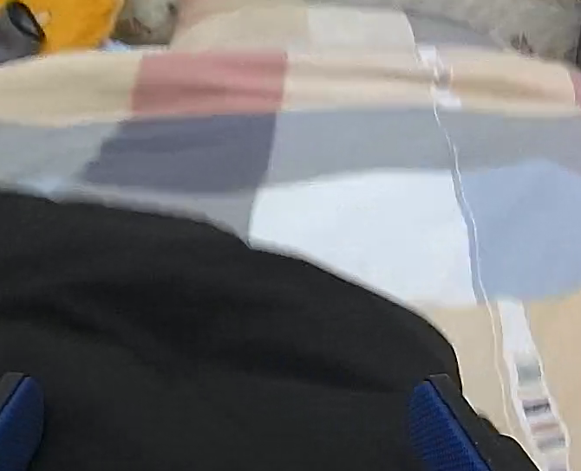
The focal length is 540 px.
Prompt: Does pixel <444, 84> fall at a range of less than 20 inches from the camera?
a. Yes
b. No
Response: b. No

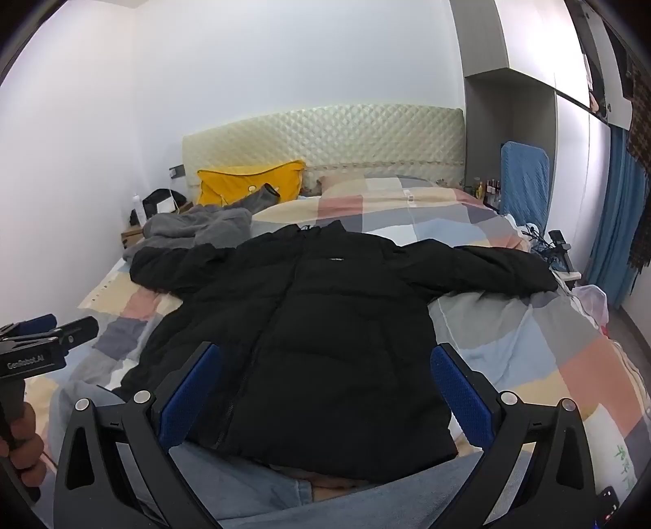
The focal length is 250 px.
Prompt: Does pixel <158, 360> fall at a range of less than 7 inches from the camera?
a. No
b. Yes
Response: a. No

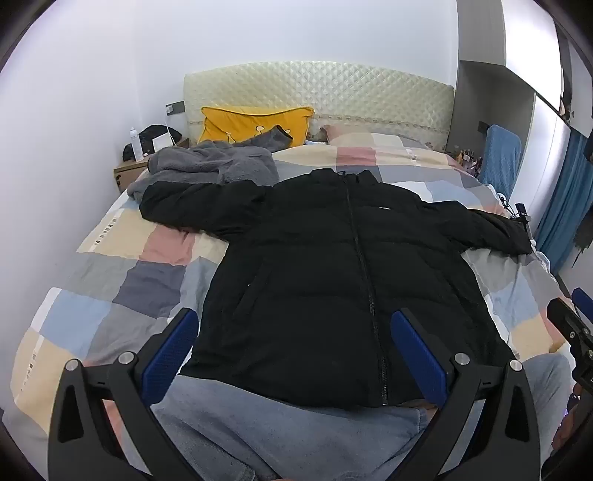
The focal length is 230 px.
Prompt: Does pixel <365, 424> fall at a range of less than 6 inches from the camera?
a. No
b. Yes
Response: a. No

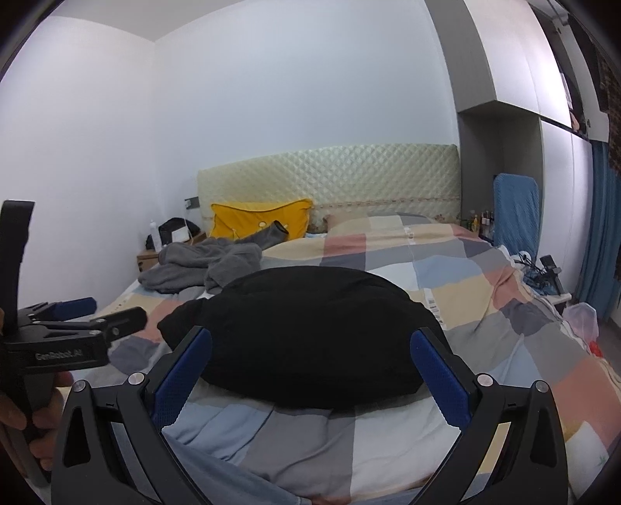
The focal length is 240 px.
Prompt: Does pixel <215, 246> fall at a range of less than 20 inches from the camera?
a. No
b. Yes
Response: a. No

